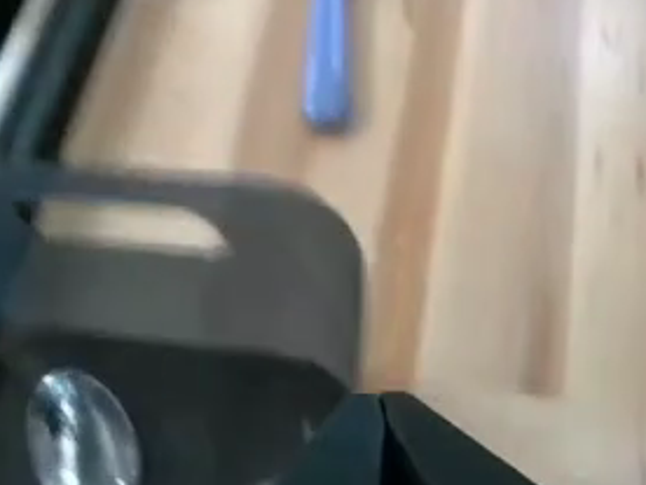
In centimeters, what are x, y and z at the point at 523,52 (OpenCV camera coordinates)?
(7.2, -6.8, 27.7)

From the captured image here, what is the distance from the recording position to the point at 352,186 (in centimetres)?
26.0

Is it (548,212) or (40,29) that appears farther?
(40,29)

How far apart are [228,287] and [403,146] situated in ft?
0.29

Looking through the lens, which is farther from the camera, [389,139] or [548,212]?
[389,139]

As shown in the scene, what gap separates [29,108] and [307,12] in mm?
112

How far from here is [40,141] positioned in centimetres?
28.1

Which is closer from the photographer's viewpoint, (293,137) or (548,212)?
(548,212)

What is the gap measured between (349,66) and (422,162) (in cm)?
5.0

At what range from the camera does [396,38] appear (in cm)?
28.9

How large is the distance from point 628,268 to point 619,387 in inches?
1.52

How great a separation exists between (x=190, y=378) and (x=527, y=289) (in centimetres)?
10.6

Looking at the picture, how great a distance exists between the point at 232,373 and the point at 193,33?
14.6 cm

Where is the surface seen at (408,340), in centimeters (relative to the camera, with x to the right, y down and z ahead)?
(2.6, 3.0, 23.0)

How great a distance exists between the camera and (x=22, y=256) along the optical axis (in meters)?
0.23

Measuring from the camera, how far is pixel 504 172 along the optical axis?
25.4cm

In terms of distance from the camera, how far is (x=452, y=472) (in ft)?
0.25

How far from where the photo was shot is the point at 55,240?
0.23 m

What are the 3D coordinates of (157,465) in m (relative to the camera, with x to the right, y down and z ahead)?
(-0.048, 0.065, 0.218)

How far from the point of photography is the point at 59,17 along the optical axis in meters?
0.30

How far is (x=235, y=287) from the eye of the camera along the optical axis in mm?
209

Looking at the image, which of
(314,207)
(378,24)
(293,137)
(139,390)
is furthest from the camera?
(378,24)

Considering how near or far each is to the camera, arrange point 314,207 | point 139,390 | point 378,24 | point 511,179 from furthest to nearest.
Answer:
point 378,24 > point 511,179 > point 139,390 > point 314,207
